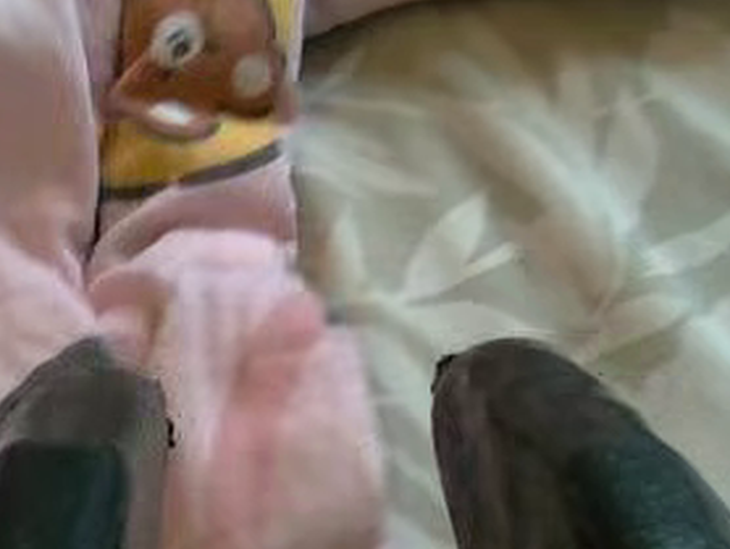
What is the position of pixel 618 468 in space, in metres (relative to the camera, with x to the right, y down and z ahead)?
(0.017, 0.013, 0.072)

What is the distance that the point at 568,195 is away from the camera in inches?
11.23

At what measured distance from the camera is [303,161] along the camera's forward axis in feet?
0.89

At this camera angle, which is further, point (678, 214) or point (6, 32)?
point (678, 214)

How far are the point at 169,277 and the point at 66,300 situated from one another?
0.070ft

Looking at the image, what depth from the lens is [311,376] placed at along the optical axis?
0.628ft

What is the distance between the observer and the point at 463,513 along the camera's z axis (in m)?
0.10

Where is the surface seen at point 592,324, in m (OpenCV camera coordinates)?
(0.055, 0.013, 0.265)

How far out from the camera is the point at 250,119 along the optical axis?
0.849 ft

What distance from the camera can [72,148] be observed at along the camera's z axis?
0.769ft

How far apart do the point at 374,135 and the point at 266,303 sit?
0.300 feet

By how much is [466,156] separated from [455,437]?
0.19 m

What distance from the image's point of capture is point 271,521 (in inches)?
6.89

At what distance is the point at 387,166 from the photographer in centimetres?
28.0

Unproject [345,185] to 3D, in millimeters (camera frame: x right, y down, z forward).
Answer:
(-6, -22, 273)

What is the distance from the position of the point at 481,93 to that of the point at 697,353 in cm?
9.1

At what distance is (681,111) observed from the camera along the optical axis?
30.8 centimetres

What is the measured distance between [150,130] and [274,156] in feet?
0.10
